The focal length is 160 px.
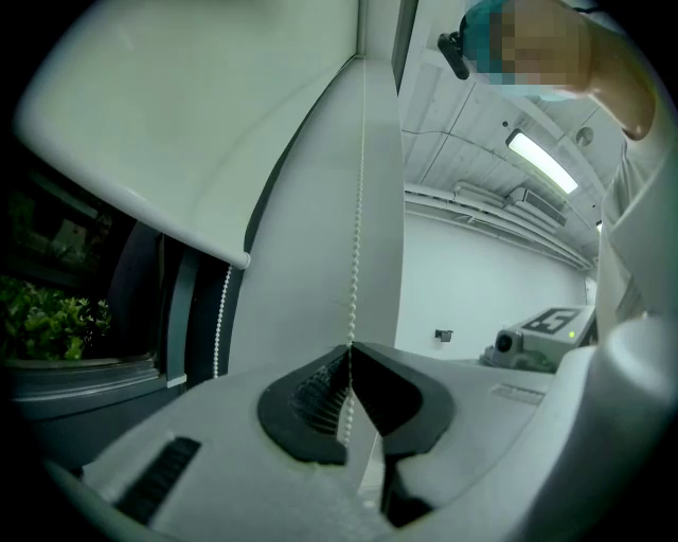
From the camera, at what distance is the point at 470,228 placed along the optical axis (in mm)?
1754

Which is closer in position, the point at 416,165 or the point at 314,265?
the point at 314,265

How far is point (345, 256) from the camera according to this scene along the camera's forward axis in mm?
222

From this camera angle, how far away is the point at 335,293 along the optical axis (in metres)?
0.211

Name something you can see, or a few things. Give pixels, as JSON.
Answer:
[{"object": "bead chain", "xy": [358, 212]}]

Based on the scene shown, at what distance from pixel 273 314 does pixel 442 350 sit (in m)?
1.959

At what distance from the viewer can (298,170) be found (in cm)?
26.0

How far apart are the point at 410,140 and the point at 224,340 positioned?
6.249 feet

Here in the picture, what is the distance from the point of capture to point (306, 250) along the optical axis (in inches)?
8.88

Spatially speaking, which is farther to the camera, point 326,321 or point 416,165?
point 416,165

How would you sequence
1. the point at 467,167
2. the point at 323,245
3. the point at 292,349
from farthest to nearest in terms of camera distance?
the point at 467,167 > the point at 323,245 > the point at 292,349

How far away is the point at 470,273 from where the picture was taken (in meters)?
1.676

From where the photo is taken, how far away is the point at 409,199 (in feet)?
5.062

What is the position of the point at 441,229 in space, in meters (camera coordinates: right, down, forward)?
(1.263, -0.518, 1.808)

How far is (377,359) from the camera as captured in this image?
0.278ft

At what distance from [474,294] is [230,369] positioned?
229.1 cm

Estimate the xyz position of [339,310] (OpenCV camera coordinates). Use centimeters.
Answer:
(-0.3, 5.4, 20.5)

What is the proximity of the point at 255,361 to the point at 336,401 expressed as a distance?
163mm
